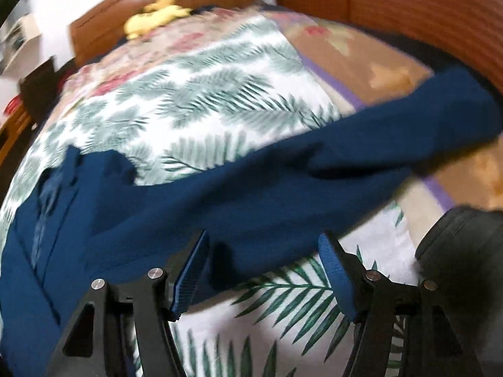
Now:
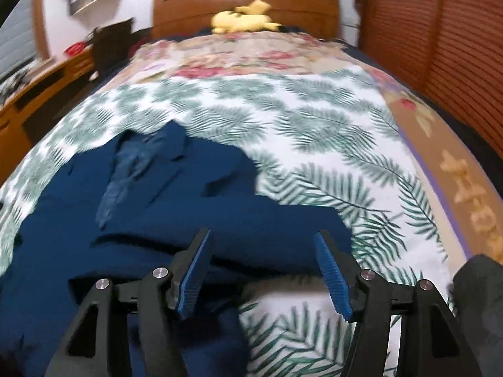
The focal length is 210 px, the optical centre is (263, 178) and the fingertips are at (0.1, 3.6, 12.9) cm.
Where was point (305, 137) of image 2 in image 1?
[184, 110]
